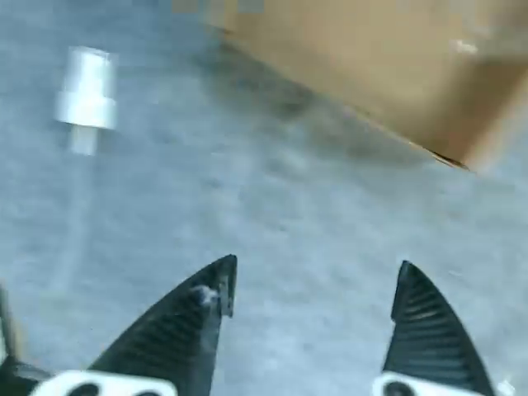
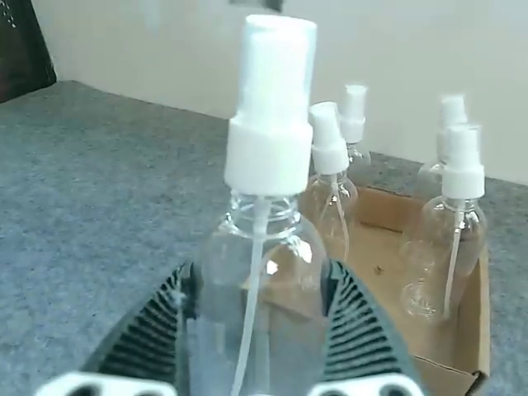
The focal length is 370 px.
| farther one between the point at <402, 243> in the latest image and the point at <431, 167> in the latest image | point at <402, 243> in the latest image |
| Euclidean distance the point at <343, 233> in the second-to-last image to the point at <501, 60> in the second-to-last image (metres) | 0.13 |
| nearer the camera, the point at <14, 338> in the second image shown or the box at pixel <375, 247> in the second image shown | point at <14, 338> in the second image shown |
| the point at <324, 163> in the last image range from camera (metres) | 0.23 |
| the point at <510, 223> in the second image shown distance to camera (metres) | 0.36 |
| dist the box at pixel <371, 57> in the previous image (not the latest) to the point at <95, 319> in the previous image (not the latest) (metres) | 0.24 |
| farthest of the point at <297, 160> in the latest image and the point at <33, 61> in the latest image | point at <33, 61> in the latest image |
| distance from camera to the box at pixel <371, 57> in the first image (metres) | 0.21 |
